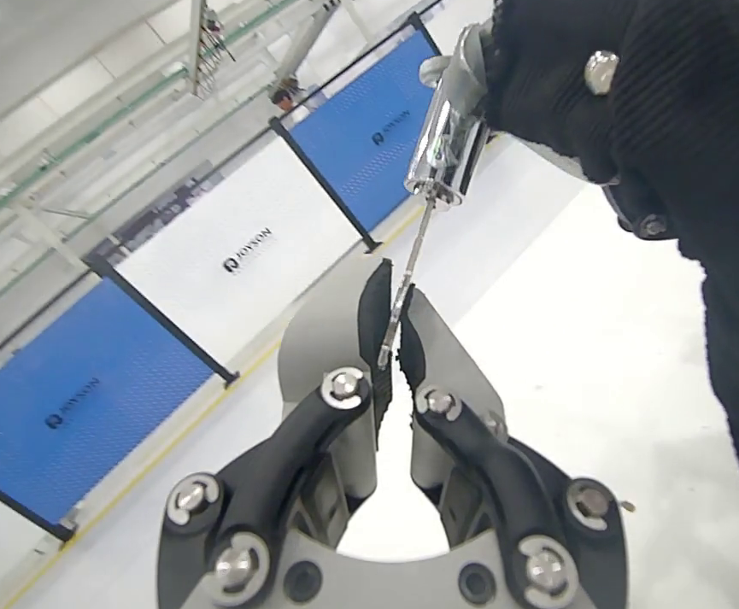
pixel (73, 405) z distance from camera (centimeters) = 265.7
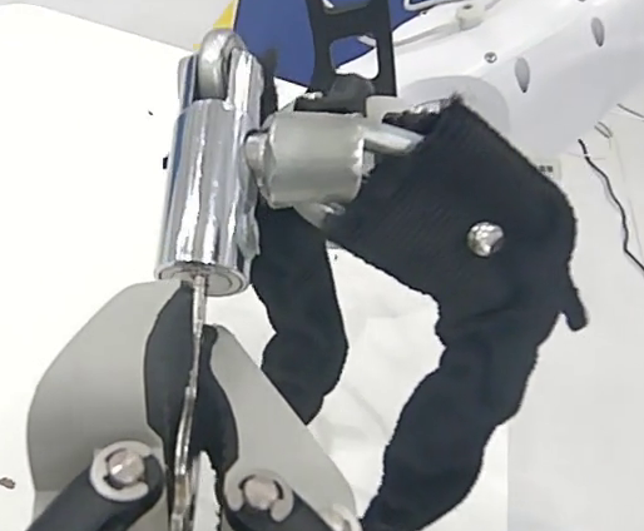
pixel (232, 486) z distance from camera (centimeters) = 8.7
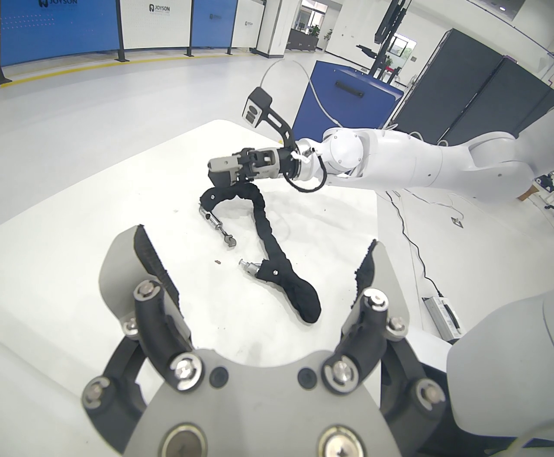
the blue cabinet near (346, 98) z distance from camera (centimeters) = 95.7
